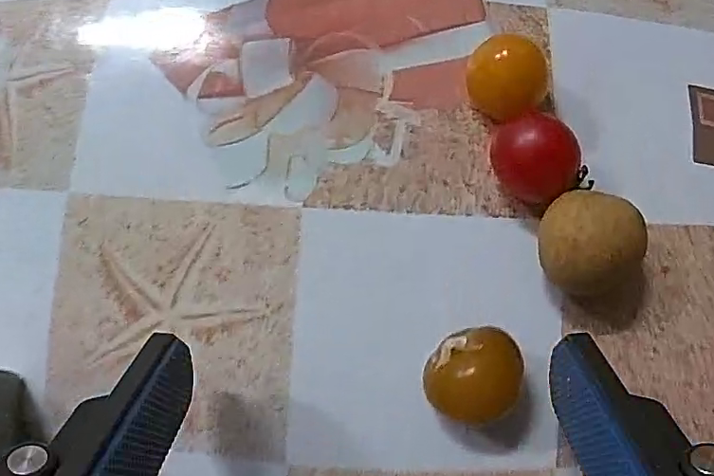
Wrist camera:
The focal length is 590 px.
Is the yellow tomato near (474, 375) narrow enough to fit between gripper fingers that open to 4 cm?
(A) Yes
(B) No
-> A
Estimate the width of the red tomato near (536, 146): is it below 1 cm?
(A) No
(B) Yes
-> A
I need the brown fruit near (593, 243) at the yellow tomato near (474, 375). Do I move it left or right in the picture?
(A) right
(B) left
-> B
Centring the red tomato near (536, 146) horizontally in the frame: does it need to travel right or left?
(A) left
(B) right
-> A
